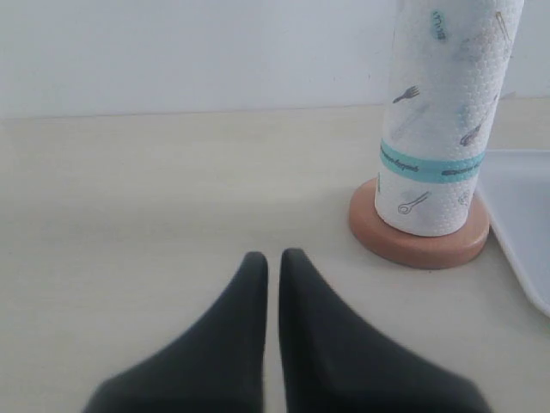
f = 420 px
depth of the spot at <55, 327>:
33.0 centimeters
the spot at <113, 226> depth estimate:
43.2 centimeters
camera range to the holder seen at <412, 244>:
36.5 centimeters
